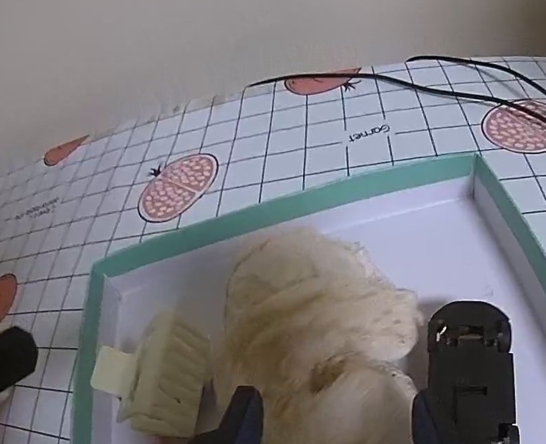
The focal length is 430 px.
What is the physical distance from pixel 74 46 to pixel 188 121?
0.197 m

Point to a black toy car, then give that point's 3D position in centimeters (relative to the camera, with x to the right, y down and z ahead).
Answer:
(472,359), at (7.5, 5.1, 14.3)

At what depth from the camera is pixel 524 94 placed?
283 millimetres

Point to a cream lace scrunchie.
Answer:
[326, 345]

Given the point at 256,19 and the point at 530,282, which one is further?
the point at 256,19

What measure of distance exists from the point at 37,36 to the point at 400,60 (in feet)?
1.357

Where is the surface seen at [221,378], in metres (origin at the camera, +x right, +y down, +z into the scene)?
(-0.022, 0.062, 0.163)

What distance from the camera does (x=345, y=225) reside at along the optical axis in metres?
0.236

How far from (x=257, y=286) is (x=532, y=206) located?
0.533 feet

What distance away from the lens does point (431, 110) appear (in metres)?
0.294

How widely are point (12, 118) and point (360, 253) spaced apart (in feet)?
1.757

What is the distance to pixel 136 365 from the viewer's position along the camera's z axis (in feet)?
0.603

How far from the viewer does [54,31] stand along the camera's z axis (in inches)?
16.26

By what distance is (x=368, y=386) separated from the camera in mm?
137

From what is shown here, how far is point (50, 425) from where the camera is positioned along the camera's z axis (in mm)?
212

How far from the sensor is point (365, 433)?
0.412 feet

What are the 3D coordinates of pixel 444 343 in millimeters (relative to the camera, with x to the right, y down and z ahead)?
(66, 46, 151)

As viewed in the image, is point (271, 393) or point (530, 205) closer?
point (271, 393)

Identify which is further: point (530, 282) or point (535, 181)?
point (535, 181)
